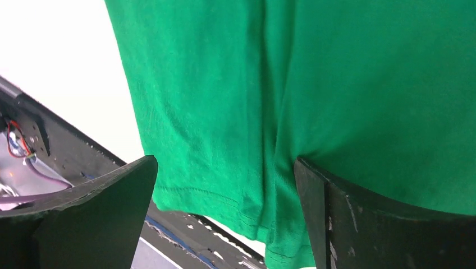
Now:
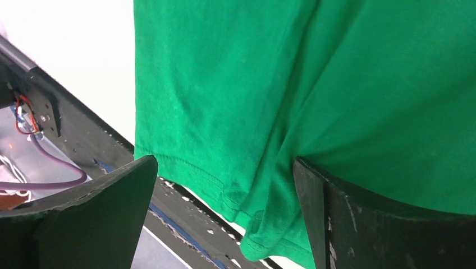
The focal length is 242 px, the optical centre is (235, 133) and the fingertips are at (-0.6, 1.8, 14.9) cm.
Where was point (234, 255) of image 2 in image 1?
[215, 248]
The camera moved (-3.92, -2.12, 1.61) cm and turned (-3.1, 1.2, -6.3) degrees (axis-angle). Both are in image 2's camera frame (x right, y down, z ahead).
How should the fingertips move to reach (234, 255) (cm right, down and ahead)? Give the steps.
Match in image 1: (215, 248)
Lens distortion: small
With the camera's turn undone = (215, 248) rotated by (3.1, -1.2, 6.3) degrees = (199, 230)
Parallax in x = 199 - 234 = -35 px
Pixels from centre = 199 - 235 = -36 px
Depth = (focal length * move right - pixels from centre * move ahead) / parallax = (242 * (-3.92) - (-36) * 1.61) / (-35) = (-948.64 - (-57.96)) / (-35) = -890.68 / (-35) = 25.4 cm
Right of the camera: about -0.1 cm
Down from the camera: about 13.0 cm
From the fingertips = (right, down, depth) - fingertips = (-0.1, 13.0, 25.4) - (-0.6, 1.8, 14.9) = (0.5, 11.2, 10.5) cm
Between the fingers? no
